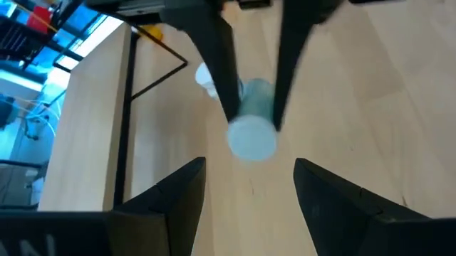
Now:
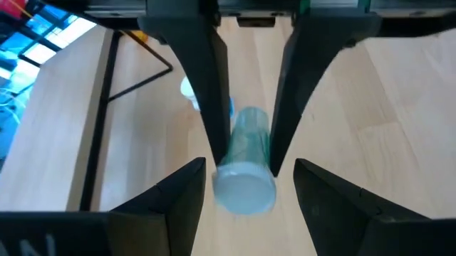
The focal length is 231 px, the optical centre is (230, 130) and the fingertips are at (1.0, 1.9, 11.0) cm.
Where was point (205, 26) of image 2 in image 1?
[211, 12]
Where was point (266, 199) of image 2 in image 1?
[269, 145]
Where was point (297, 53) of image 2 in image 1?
[286, 21]
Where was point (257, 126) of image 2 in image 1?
[263, 93]
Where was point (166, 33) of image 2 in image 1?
[181, 21]
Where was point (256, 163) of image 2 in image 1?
[261, 117]
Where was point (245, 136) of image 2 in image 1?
[252, 99]
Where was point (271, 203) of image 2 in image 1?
[274, 149]
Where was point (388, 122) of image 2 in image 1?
[395, 92]
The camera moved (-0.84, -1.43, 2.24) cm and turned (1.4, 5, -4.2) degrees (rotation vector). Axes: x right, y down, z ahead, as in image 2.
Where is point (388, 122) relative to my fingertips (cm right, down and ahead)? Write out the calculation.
In image 1: (395, 92)
Lens distortion: small
With the camera's turn undone = (395, 92) rotated by (-1.4, -5, 4.2) degrees = (368, 110)
Disparity in x = 368 - 388 = -20 px
Pixels from centre = 368 - 230 = 138 px
Depth = (focal length × move right - pixels from centre × move ahead) / disparity = (231 × (-0.84) - 138 × 2.24) / (-20) = (-194.04 - 309.12) / (-20) = -503.16 / (-20) = 25.2 cm
Right of the camera ≈ 17.5 cm
Down from the camera ≈ -0.8 cm
Offset = (right, down, depth) - fingertips = (17.5, -0.8, 25.2) - (1.0, 1.9, 11.0) = (16.5, -2.7, 14.2) cm
If I closed now, would that point be between the fingertips? no
